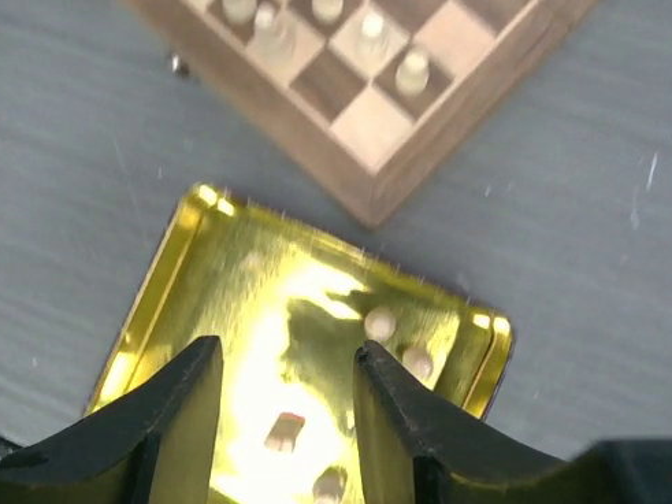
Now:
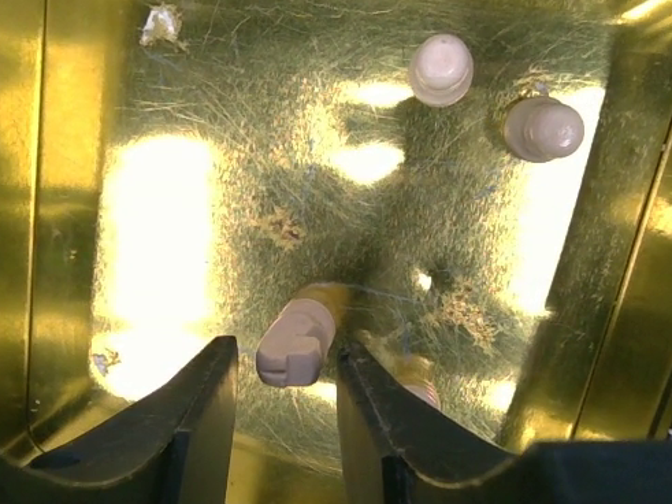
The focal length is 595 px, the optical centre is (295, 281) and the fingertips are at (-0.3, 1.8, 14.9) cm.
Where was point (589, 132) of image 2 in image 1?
[436, 370]
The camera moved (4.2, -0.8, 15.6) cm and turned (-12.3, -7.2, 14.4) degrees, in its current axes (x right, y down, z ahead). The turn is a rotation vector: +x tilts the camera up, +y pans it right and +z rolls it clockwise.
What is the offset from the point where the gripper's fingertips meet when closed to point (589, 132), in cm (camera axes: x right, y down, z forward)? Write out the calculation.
In image 1: (436, 370)
Lens distortion: small
Corrected for the turn = (436, 370) rotated by (12.3, 7.2, -14.4) degrees = (519, 195)
Shift in x = 519 − 589 = -70 px
Pixels from centre = 519 − 295 = 224 px
Depth = (focal length × move right − pixels from centre × move ahead) / shift = (595 × 4.2 − 224 × 15.6) / (-70) = (2499 − 3494.4) / (-70) = -995.4 / (-70) = 14.2 cm
Right of the camera = (x − centre x) × depth / focal length = (589 − 295) × 14.2 / 595 = 7.0 cm
Down from the camera = (y − centre y) × depth / focal length = (132 − 281) × 14.2 / 595 = -3.6 cm
Offset = (right, down, depth) − fingertips = (7.0, -3.6, 14.2) − (-0.3, 1.8, 14.9) = (7.3, -5.4, -0.7) cm
Between the fingers? no
